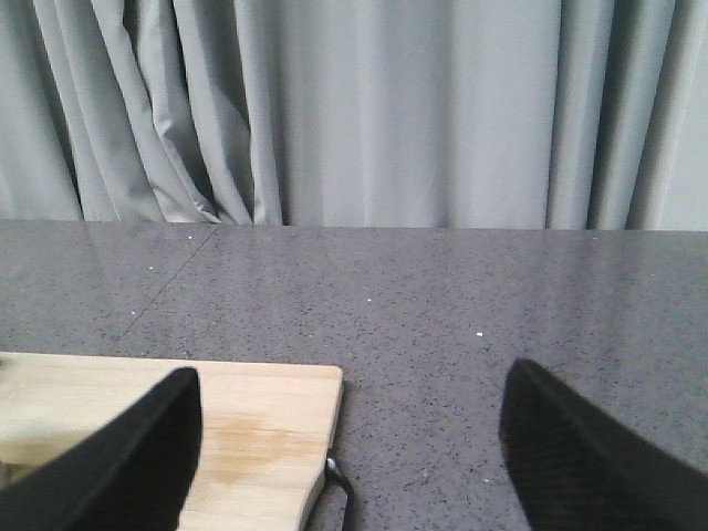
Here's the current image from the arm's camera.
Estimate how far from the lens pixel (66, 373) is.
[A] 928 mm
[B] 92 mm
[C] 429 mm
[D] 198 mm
C

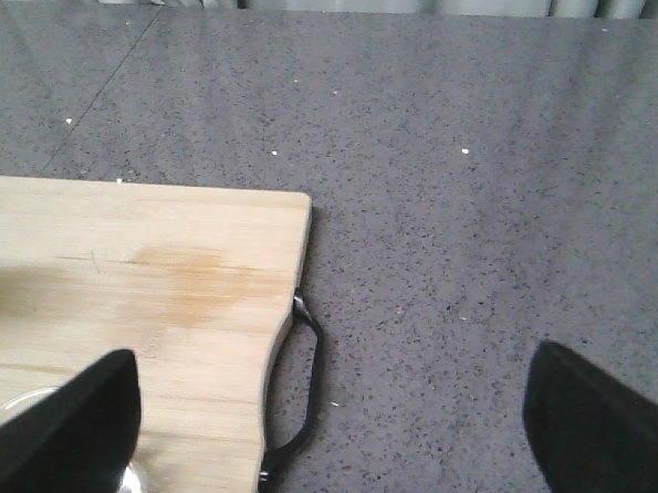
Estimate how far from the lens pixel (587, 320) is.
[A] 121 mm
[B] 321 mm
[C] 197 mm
B

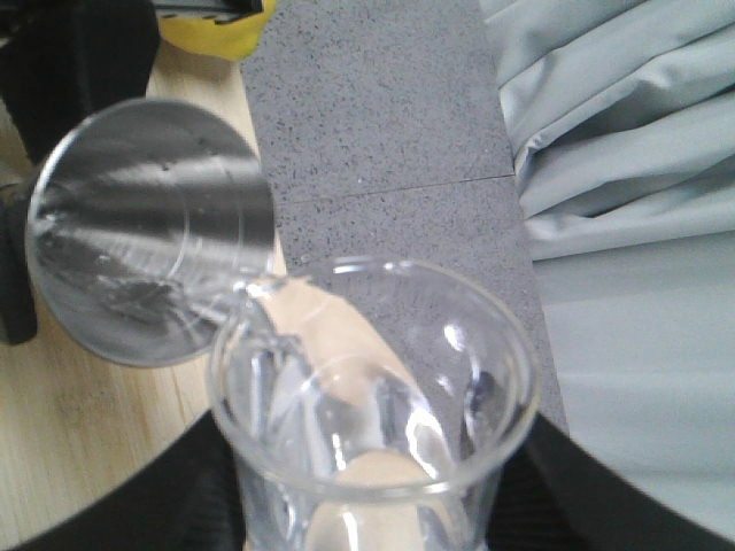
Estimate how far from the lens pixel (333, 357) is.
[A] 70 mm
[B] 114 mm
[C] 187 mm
B

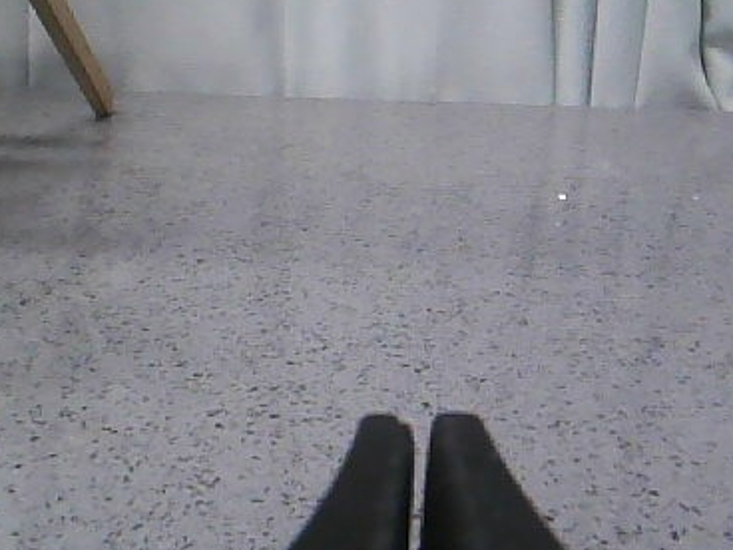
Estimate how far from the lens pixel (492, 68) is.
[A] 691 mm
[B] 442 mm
A

